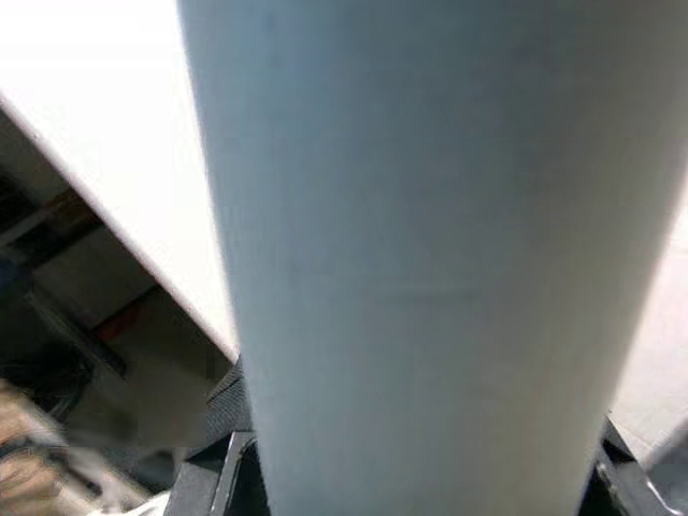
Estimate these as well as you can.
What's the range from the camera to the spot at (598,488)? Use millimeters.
It's roughly 64mm from the lens.
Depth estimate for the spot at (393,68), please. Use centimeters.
It's 4.1cm away.
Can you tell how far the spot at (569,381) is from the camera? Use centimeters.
About 5.2cm from the camera.
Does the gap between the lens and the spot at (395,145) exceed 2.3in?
Nope.
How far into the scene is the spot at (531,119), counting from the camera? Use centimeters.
Depth: 4.0cm.
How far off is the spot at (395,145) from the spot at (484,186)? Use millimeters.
roughly 10mm
